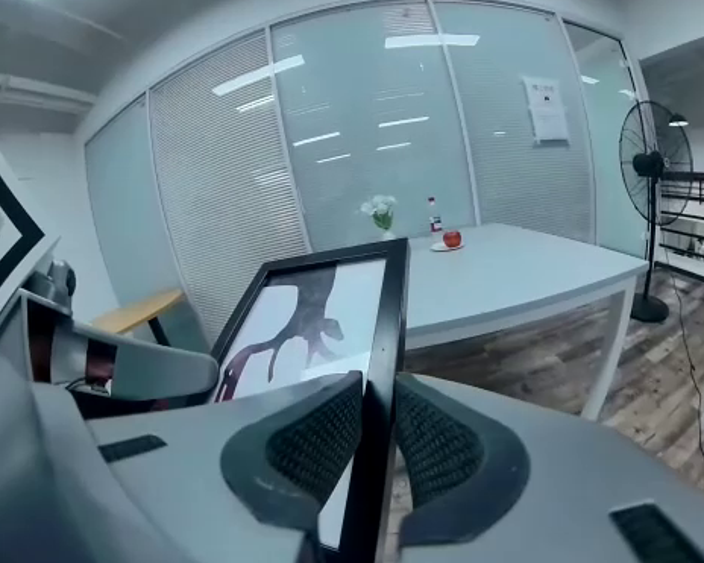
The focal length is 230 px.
What's the distance from my viewpoint to the spot at (255, 369)? Tell me briefly.

5.9 in, roughly.

Estimate, in the real 3D scene, the distance from the spot at (527, 154) to the table at (542, 270). Tell me briefly.

Around 47.4 in, point to point.

The table at (542, 270) — depth? Tell me briefly.

The table at (542, 270) sits about 19.6 in away.

Determine the distance from the spot at (534, 193) to the spot at (557, 371). Tell me briefly.

It comes to 45.1 in.

Depth comparison between the spot at (583, 210) and the spot at (557, 371): which is farther? Tell me briefly.

Looks like the spot at (583, 210).

Could you tell me how far apart the spot at (524, 66) and the spot at (255, 369) really are? Tell me briefly.

About 81.3 in.

how far apart the spot at (583, 210) and the spot at (308, 52)
Tell me briefly.

approx 88.6 in

